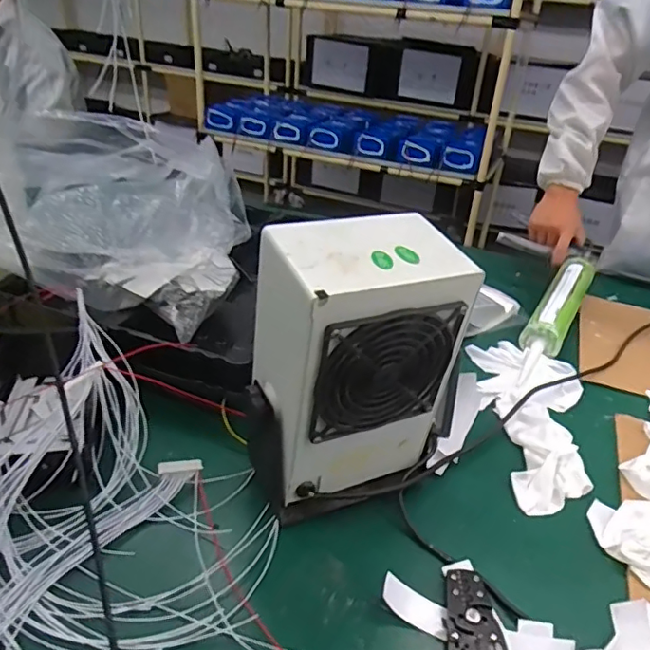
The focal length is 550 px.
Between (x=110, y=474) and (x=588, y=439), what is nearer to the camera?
(x=110, y=474)

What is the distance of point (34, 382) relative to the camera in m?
0.601

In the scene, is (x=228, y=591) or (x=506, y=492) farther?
(x=506, y=492)

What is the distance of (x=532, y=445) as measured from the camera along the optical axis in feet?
1.893

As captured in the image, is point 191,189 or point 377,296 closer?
point 377,296

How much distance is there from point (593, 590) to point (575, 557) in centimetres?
3.4

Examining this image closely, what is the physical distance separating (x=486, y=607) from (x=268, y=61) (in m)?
2.656

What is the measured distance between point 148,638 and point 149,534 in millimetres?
96

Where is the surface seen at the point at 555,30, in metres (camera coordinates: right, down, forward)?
(0.867, -1.102, 2.092)

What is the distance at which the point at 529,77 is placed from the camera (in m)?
2.180

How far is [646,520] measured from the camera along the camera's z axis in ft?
1.594

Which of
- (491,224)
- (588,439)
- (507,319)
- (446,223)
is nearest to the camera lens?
(588,439)

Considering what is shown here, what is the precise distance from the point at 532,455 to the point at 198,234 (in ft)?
1.495

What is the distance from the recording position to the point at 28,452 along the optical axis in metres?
0.472

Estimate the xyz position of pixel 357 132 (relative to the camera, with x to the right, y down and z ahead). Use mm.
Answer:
(120, -702, 2053)

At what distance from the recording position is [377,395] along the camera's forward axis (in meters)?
0.428

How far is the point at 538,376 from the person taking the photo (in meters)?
0.684

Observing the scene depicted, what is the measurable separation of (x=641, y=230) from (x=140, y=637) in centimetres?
93.0

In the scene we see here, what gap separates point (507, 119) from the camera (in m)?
2.173

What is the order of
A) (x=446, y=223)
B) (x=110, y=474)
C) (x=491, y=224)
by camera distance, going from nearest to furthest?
(x=110, y=474), (x=491, y=224), (x=446, y=223)

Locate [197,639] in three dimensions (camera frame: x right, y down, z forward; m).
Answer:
(-0.089, 0.220, 0.382)

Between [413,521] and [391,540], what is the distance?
2.9cm

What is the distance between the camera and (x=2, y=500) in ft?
1.433
